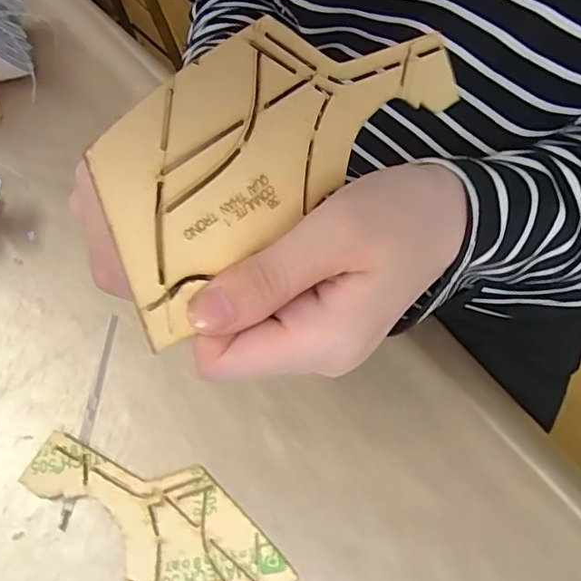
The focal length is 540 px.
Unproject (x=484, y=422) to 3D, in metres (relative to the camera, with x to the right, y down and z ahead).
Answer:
(0.120, 0.080, 0.347)

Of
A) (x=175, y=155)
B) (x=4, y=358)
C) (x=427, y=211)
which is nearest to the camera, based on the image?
(x=175, y=155)

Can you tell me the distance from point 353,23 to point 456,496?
0.272m

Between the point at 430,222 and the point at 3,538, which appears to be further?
the point at 3,538

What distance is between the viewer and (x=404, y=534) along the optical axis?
1.058 ft

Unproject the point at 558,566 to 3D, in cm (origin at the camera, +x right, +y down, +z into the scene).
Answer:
(14.7, 14.9, 31.7)

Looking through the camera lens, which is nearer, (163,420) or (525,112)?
(525,112)

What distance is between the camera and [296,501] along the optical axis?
1.088 ft

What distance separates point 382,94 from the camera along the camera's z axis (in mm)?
210

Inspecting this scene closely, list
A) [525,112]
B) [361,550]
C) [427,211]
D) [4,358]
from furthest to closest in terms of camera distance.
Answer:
1. [4,358]
2. [361,550]
3. [525,112]
4. [427,211]

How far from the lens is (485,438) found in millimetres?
342

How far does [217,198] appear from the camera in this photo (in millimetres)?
174

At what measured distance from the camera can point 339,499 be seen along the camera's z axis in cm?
33.1

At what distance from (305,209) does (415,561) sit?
0.224 metres

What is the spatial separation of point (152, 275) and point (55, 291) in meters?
0.254

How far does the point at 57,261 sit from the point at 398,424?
0.261 metres

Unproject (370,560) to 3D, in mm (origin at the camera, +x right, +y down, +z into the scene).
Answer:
(44, 146, 319)

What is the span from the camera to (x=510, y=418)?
14.02 inches

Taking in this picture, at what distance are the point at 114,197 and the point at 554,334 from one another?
0.413 meters

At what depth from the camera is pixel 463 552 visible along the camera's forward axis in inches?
12.55

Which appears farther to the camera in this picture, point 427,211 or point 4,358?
point 4,358

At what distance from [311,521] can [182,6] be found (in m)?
1.179

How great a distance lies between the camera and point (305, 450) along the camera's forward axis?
13.43 inches
